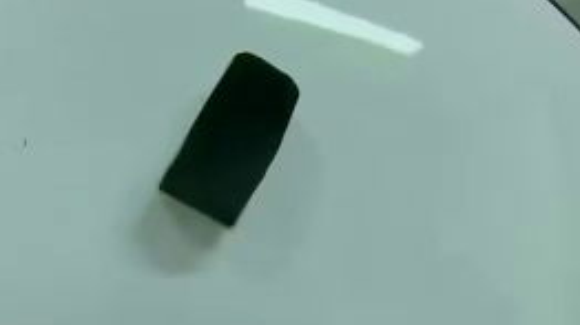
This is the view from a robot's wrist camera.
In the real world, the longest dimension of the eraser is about 101 millimetres.
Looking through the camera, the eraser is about 193 millimetres away.
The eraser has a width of 51 millimetres.
